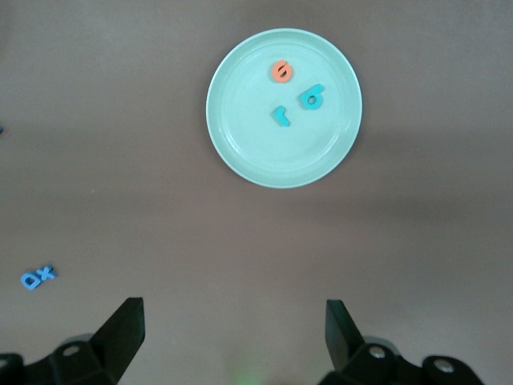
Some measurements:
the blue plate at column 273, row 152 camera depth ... 43cm.
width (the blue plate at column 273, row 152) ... 20cm.
